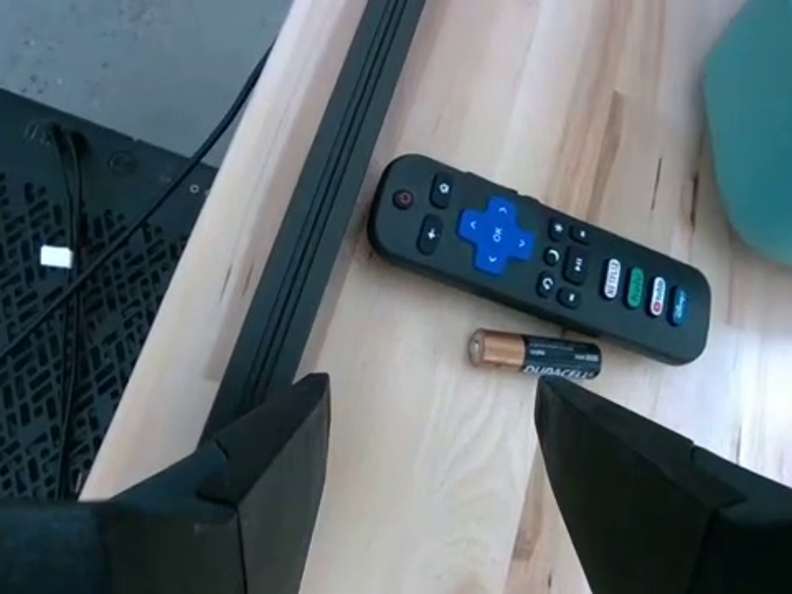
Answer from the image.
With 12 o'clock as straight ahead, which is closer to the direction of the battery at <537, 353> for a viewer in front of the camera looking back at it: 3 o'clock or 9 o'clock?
9 o'clock
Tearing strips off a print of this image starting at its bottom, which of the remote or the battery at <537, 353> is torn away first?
the battery
